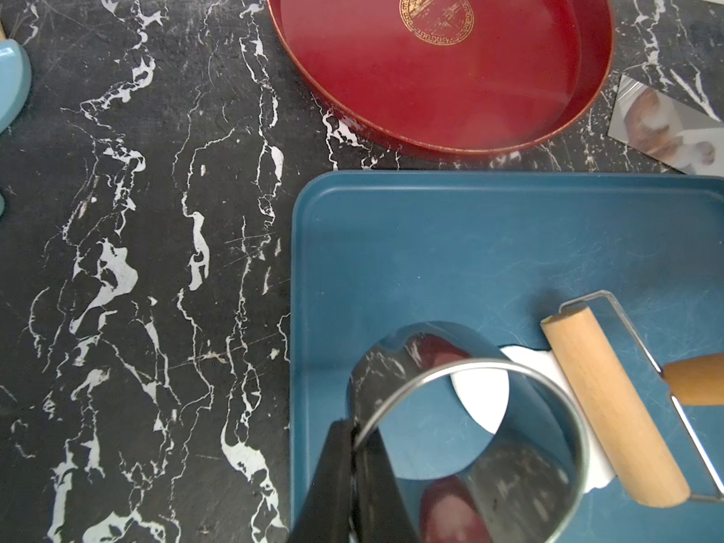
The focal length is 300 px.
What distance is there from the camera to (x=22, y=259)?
0.622 ft

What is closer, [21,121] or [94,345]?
[94,345]

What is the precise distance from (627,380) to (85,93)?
1.363ft

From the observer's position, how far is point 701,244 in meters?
0.247

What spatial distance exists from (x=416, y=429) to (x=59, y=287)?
241mm

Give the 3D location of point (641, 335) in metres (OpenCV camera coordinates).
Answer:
(0.201, 0.043, 0.223)

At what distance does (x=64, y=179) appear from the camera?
0.203 meters

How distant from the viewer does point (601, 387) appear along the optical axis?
7.59 inches

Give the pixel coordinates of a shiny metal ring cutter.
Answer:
[472, 422]

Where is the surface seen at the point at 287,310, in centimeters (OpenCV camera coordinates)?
(-5.0, 2.4, 20.3)

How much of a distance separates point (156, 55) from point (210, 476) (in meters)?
0.286

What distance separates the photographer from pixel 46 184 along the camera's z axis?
0.201m

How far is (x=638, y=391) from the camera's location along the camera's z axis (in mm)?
216

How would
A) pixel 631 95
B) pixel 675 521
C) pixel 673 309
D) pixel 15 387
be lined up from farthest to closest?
pixel 631 95
pixel 673 309
pixel 675 521
pixel 15 387

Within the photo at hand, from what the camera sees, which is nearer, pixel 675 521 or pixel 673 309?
pixel 675 521

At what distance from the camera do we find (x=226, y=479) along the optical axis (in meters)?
0.179

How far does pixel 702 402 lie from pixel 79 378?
358mm

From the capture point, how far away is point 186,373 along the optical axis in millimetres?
188
